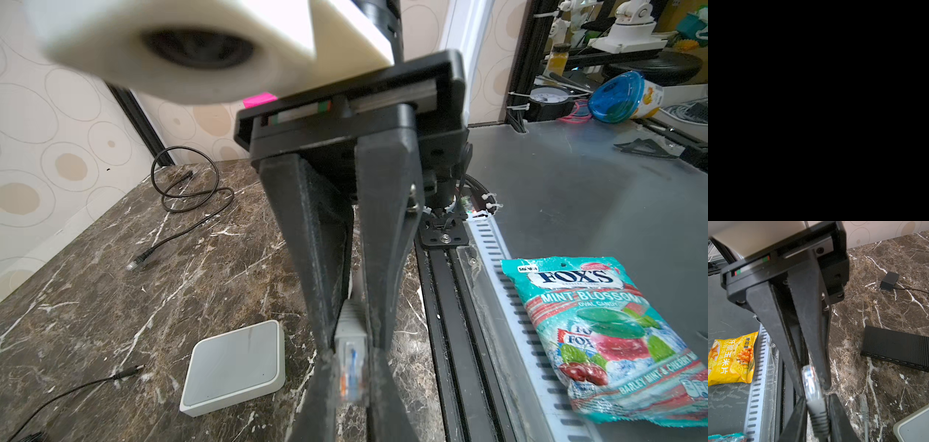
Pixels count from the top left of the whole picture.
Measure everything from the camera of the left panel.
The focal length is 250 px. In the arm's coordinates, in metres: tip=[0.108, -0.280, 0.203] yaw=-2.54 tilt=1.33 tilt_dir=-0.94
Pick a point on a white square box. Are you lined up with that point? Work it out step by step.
White square box: pixel (235, 367)
Spot straight below the gripper: (348, 364)
Gap right in the image ≈ -0.150 m
Gap up in the image ≈ 0.074 m
Image right, in the arm's axes = (cos(yaw), sin(yaw)) = (cos(-2.54), sin(-2.54)) = (-0.824, -0.566)
Image up, in the arm's axes = (-sin(yaw), cos(yaw)) = (0.566, -0.824)
Move = gap right × image right + gap up × image up = -0.150 × (-0.824, -0.566) + 0.074 × (0.566, -0.824) = (0.165, 0.024) m
Goal = tip + move = (0.108, -0.280) + (0.165, 0.024) = (0.273, -0.256) m
Length of the move = √(0.165² + 0.024²) = 0.167 m
Lined up (within 0.02 m)? 0.167 ≥ 0.02, so no
